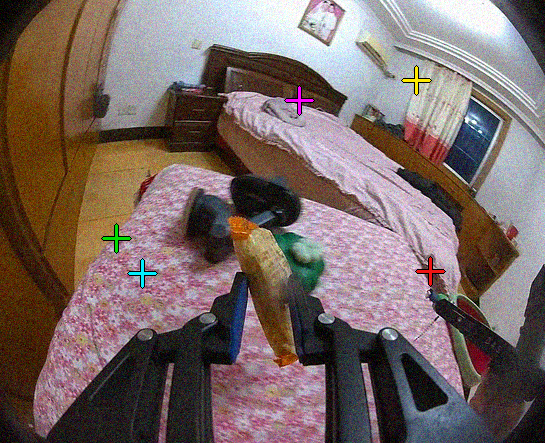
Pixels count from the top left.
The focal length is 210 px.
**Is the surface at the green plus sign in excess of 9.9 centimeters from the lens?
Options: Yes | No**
Yes

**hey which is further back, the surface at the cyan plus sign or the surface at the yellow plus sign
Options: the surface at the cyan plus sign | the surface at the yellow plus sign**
the surface at the yellow plus sign

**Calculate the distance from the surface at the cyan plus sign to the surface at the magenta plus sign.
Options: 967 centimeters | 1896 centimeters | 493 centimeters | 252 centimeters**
252 centimeters

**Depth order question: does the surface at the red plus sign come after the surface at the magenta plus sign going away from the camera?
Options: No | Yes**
No

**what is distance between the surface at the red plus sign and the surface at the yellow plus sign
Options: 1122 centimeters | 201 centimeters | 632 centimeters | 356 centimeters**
356 centimeters

